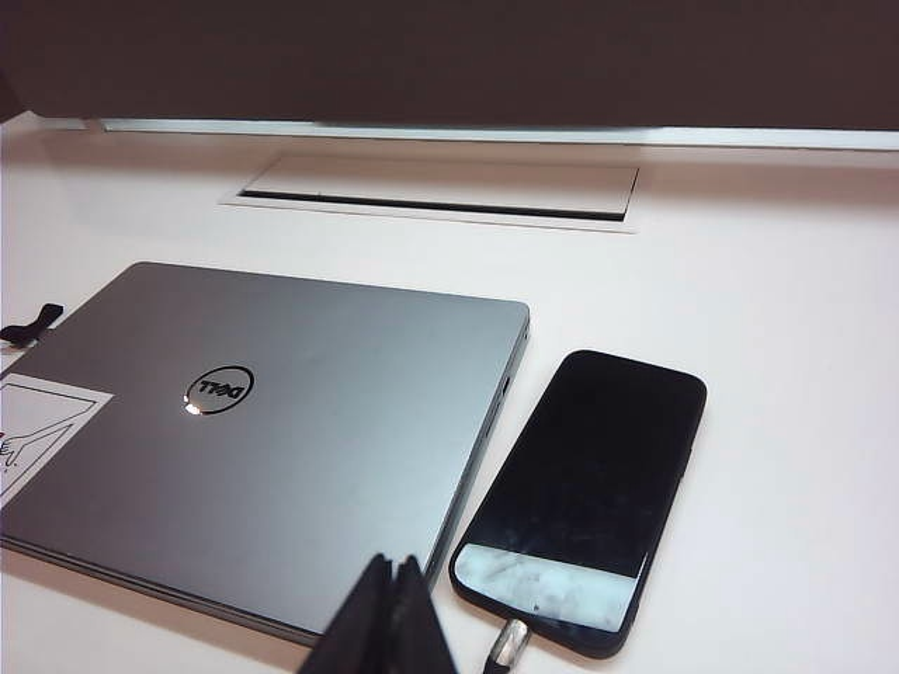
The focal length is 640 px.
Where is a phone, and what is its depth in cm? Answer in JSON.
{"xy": [554, 553], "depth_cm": 28.2}
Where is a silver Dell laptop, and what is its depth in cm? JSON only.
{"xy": [291, 427], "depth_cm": 34.7}
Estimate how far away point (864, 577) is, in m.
0.266
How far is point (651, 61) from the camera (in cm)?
53.6
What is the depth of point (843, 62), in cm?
49.1
